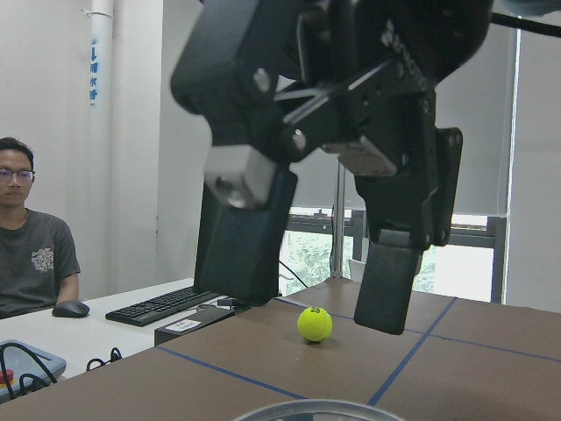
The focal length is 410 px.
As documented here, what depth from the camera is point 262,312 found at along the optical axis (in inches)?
38.27

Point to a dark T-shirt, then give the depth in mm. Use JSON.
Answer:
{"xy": [31, 263], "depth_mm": 1576}

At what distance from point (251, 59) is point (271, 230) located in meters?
0.044

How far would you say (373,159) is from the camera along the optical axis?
0.504ft

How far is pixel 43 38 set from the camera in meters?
2.341

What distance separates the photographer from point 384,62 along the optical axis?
0.137 metres

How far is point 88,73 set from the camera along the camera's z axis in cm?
257.4

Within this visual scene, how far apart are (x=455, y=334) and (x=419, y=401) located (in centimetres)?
34.5

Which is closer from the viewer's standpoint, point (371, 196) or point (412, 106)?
point (412, 106)

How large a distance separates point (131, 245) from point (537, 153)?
2.307 m

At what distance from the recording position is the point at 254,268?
0.113 meters

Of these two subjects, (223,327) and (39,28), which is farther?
(39,28)

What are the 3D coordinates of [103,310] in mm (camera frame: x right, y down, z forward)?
(-550, 307, 1267)

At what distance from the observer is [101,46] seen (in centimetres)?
231.5

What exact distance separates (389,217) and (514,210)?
7.700ft

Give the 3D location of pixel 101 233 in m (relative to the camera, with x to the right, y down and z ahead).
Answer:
(-1.083, 0.130, 2.459)

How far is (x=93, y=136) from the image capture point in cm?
238.8

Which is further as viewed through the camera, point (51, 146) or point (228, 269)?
point (51, 146)
